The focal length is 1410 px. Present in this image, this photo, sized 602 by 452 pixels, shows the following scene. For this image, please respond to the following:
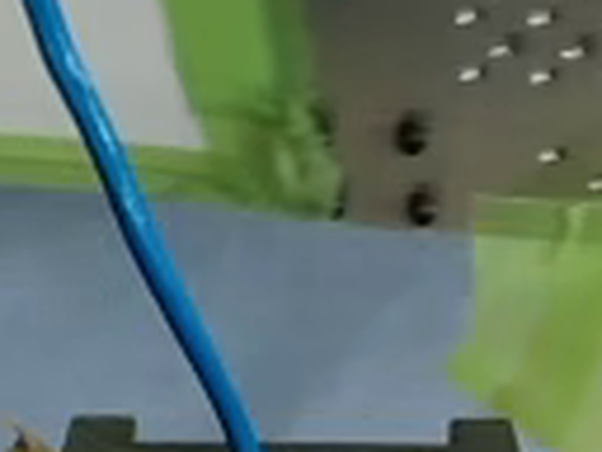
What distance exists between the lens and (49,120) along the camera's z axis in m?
0.479

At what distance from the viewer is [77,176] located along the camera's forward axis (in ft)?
1.637

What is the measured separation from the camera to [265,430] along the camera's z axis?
25.04 inches

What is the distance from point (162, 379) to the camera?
0.626 meters

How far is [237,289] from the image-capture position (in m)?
0.604

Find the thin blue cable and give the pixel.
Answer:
(72,96)

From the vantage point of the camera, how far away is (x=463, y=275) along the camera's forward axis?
1.957 ft

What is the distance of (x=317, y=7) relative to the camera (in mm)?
409

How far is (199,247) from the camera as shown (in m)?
0.598

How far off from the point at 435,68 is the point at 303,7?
4.2 centimetres

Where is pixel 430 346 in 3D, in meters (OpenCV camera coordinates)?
(0.055, 0.051, 0.605)

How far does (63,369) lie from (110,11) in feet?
0.784

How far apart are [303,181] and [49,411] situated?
0.769ft

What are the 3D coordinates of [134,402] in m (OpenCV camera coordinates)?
(-0.075, 0.080, 0.633)
